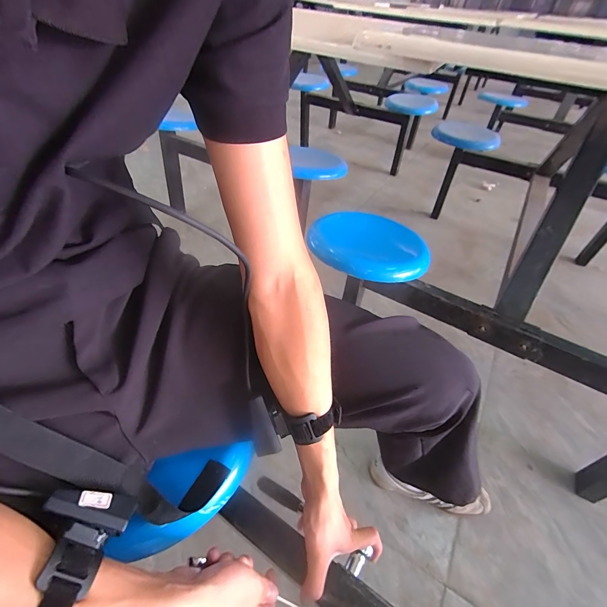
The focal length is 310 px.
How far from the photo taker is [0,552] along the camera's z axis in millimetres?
211

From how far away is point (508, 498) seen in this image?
0.754 m

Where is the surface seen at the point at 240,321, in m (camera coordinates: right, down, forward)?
(-0.076, 0.022, 0.379)

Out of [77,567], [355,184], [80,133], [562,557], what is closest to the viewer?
[80,133]

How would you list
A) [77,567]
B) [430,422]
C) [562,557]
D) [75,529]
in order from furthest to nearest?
[562,557] > [430,422] > [75,529] > [77,567]

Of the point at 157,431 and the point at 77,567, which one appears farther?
the point at 157,431

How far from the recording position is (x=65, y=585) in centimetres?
21.8

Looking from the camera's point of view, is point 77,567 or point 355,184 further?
point 355,184

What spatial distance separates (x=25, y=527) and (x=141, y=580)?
0.097 meters

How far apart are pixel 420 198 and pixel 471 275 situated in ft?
2.200

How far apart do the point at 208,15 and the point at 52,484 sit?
0.375 m

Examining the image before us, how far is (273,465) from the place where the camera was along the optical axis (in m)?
0.781

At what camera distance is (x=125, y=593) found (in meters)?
0.236

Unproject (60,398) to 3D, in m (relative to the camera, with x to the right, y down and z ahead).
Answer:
(-0.221, 0.086, 0.285)

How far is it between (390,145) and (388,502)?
7.521ft

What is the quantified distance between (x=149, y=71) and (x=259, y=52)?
0.074m

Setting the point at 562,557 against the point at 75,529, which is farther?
the point at 562,557

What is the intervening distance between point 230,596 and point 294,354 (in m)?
0.218

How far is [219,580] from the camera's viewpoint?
0.277 metres

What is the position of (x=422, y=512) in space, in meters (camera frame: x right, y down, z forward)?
(0.273, 0.481, 0.723)

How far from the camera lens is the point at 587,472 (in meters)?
0.758

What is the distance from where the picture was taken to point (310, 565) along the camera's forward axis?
13.77 inches

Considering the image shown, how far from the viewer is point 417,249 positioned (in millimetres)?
735
